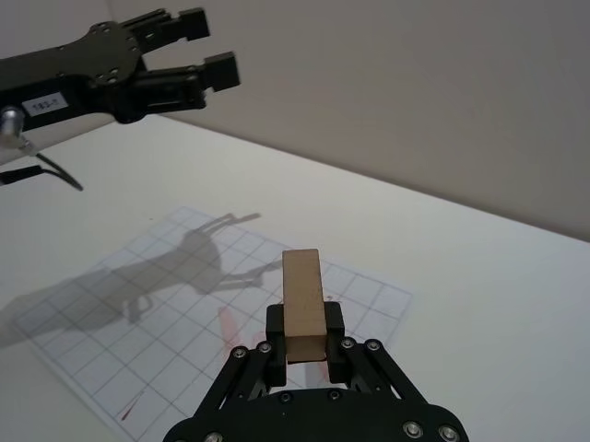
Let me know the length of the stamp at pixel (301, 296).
5.1 centimeters
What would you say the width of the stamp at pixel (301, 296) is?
1.8 centimeters
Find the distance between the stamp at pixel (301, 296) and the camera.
16.6 centimeters
